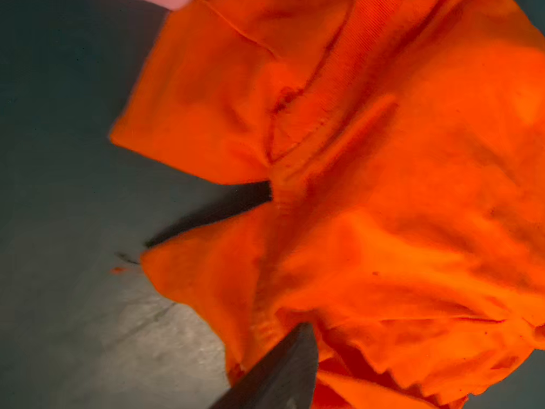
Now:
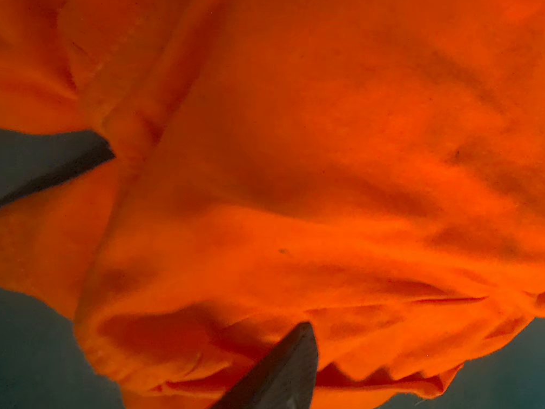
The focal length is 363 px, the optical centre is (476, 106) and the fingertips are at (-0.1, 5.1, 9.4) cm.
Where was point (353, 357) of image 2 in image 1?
[403, 366]
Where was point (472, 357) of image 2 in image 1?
[476, 390]
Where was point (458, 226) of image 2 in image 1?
[490, 262]
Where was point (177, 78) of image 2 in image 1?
[340, 155]
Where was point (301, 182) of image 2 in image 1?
[404, 223]
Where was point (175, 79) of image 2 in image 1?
[339, 155]
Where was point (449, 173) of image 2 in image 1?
[487, 224]
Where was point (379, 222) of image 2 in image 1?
[445, 254]
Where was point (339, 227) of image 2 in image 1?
[417, 256]
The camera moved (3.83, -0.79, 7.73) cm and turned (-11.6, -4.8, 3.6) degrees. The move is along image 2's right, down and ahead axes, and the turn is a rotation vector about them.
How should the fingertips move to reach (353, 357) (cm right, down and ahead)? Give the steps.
In image 1: (403, 366)
Lens distortion: small
With the camera's turn undone = (403, 366) rotated by (11.6, 4.8, -3.6) degrees = (453, 268)
Parallax in x = 453 − 353 = 100 px
Pixels from centre = 453 − 476 = -23 px
Depth = (focal length × move right − pixels from centre × move ahead) / parallax = (363 × 3.83 − (-23) × 7.73) / 100 = (1390.29 − (-177.79)) / 100 = 1568.08 / 100 = 15.7 cm
Right of the camera ≈ -5.3 cm
Down from the camera ≈ 10.2 cm
Offset = (right, down, depth) − fingertips = (-5.3, 10.2, 15.7) − (-0.1, 5.1, 9.4) = (-5.2, 5.1, 6.3) cm
Between the fingers? no
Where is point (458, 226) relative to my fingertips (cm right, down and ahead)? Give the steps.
In image 1: (490, 262)
Lens distortion: small
With the camera's turn undone = (490, 262) rotated by (11.6, 4.8, -3.6) degrees = (526, 180)
Parallax in x = 526 − 458 = 68 px
Pixels from centre = 526 − 476 = 50 px
Depth = (focal length × move right − pixels from centre × move ahead) / parallax = (363 × 3.83 − 50 × 7.73) / 68 = (1390.29 − 386.5) / 68 = 1003.79 / 68 = 14.8 cm
Right of the camera ≈ -0.7 cm
Down from the camera ≈ 4.5 cm
Offset = (right, down, depth) − fingertips = (-0.7, 4.5, 14.8) − (-0.1, 5.1, 9.4) = (-0.6, -0.6, 5.4) cm
Between the fingers? no
